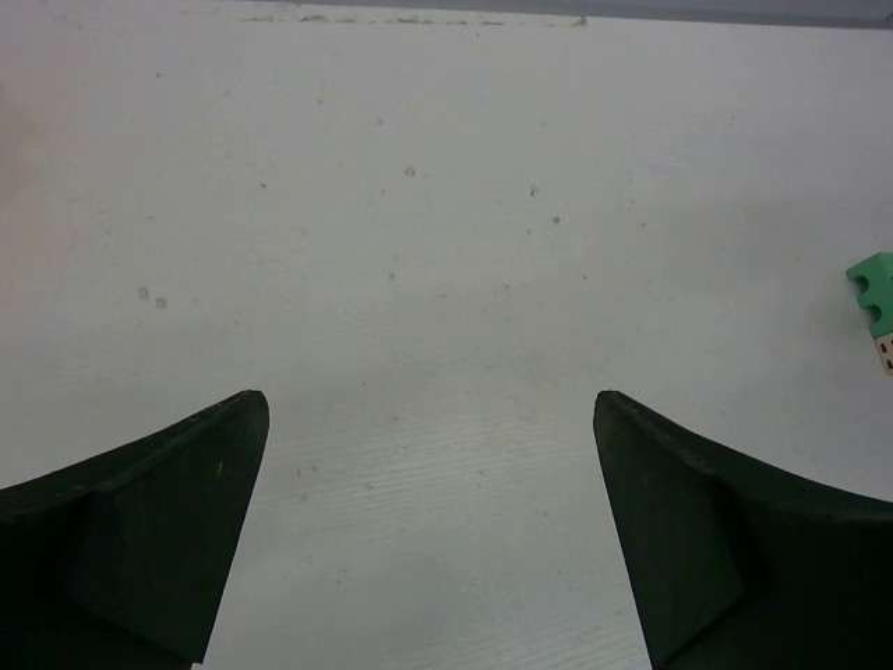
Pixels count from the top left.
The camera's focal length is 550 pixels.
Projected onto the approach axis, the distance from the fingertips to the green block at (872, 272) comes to 24 cm.
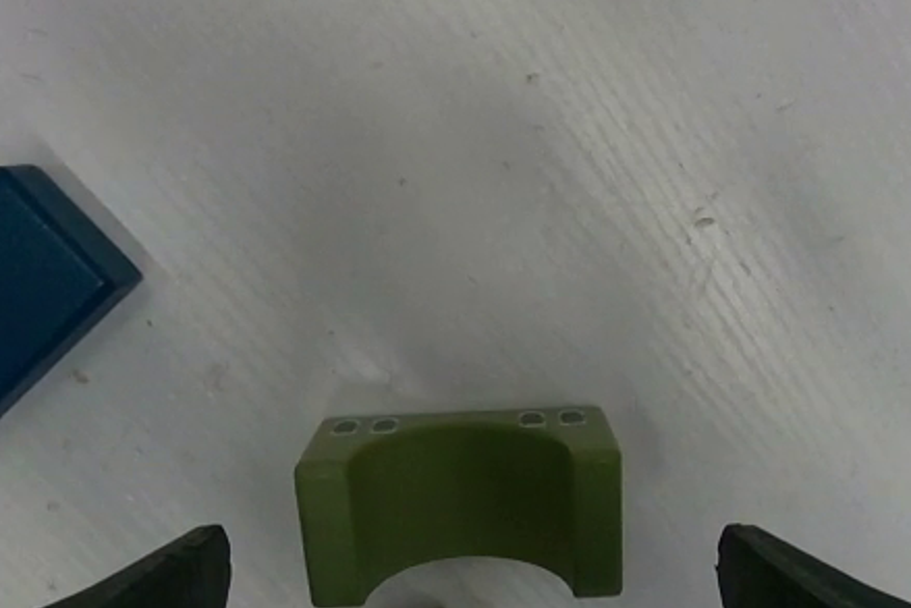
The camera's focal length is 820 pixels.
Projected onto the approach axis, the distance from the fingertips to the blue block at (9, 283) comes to 4 cm.
